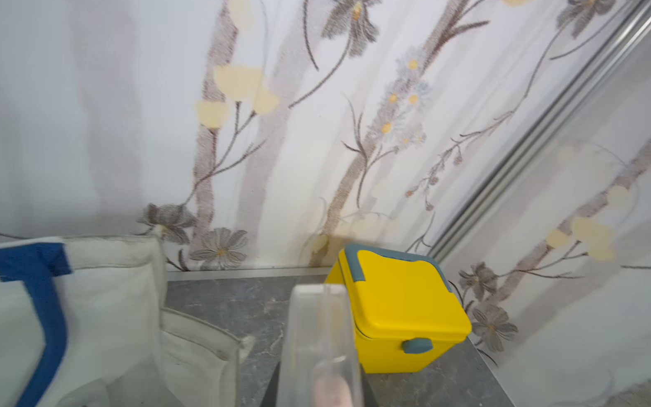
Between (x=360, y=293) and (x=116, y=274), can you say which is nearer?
(x=116, y=274)

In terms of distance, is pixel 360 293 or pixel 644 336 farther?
pixel 644 336

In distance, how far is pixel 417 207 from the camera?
2.171ft

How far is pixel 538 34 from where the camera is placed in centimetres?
48.8

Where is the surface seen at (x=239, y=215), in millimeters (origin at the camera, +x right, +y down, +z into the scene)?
(-147, 20, 473)

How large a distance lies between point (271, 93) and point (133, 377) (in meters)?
0.381

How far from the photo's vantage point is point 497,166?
67.4 cm

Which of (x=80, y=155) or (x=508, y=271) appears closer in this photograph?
(x=80, y=155)

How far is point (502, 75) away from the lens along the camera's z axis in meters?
0.514

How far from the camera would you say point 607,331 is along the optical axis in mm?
506

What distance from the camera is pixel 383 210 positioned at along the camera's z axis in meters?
0.620

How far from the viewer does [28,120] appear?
29.4cm

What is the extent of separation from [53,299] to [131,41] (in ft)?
0.794

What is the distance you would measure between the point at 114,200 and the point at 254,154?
198 millimetres

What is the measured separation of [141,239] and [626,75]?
0.810 metres

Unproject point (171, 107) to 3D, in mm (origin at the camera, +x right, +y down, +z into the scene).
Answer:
(-189, -109, 342)

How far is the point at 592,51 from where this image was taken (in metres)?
0.554

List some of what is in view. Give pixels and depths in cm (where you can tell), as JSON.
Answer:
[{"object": "open canvas bag", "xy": [109, 316], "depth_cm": 25.7}, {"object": "clear compass set case", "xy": [320, 358]}]
